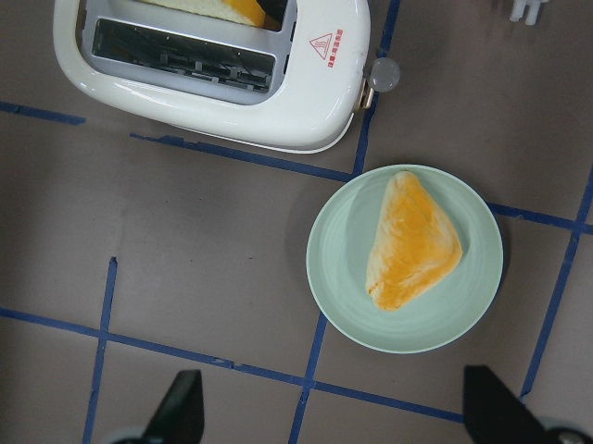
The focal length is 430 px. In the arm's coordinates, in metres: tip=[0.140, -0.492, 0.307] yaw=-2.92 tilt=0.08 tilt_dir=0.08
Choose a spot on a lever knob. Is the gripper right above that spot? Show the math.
Lever knob: pixel (384, 75)
Going straight down, the gripper lands at: (333, 253)
Offset right in the picture ≈ 0.037 m
Offset up in the picture ≈ 0.152 m
Picture right, in the arm's axes = (cos(yaw), sin(yaw)) = (cos(-2.92), sin(-2.92)) = (-0.976, -0.220)
Picture up, in the arm's axes = (-sin(yaw), cos(yaw)) = (0.220, -0.976)
Move = offset right × picture right + offset up × picture up = 0.037 × (-0.976, -0.220) + 0.152 × (0.220, -0.976) = (-0.003, -0.156) m
New position = tip + move = (0.140, -0.492) + (-0.003, -0.156) = (0.137, -0.648) m
Length of the move = √((-0.003)² + (-0.156)²) = 0.156 m
Lined up (within 0.02 m)? 0.156 ≥ 0.02, so no
